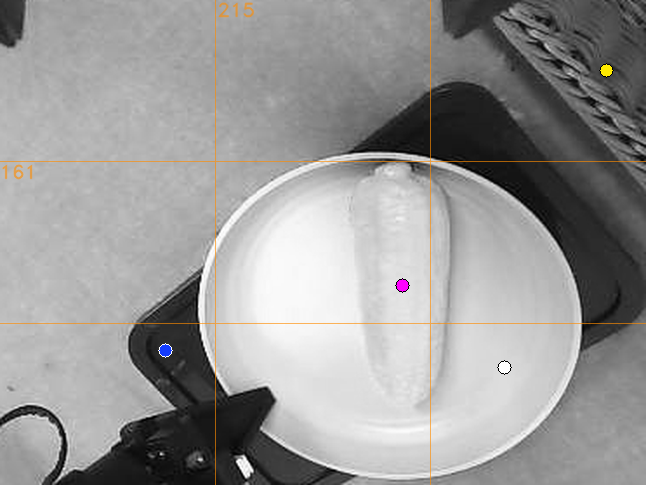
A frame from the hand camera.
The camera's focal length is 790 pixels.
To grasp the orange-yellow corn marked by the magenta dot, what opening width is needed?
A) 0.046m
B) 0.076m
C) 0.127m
A)
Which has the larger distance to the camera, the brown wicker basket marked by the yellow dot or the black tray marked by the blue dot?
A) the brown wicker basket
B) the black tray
B)
